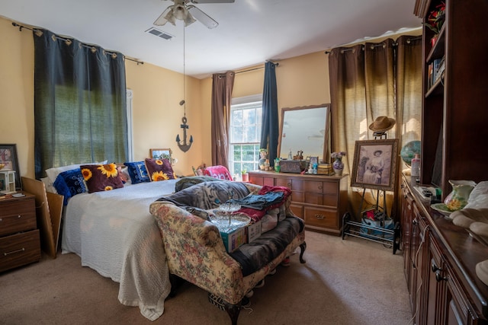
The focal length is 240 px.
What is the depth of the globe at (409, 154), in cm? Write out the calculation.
Endpoints: (410, 140), (410, 165)
Real span ~ 26.0 cm
Span in the image = 165 - 140 = 25 px
Distance from the camera = focal length * real span / span in the image = 240 * 26.0 / 25 = 249.6 cm
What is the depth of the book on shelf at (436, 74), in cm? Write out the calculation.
Endpoints: (444, 56), (428, 89)
Real span ~ 26.7 cm
Span in the image = sqrt((444 - 428)**2 + (89 - 56)**2) = 37 px
Distance from the camera = focal length * real span / span in the image = 240 * 26.7 / 37 = 173.2 cm
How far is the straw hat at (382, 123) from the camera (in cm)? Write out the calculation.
Endpoints: (369, 124), (395, 123)
Real span ~ 32.1 cm
Span in the image = sqrt((395 - 369)**2 + (124 - 123)**2) = 26 px
Distance from the camera = focal length * real span / span in the image = 240 * 32.1 / 26 = 296.3 cm
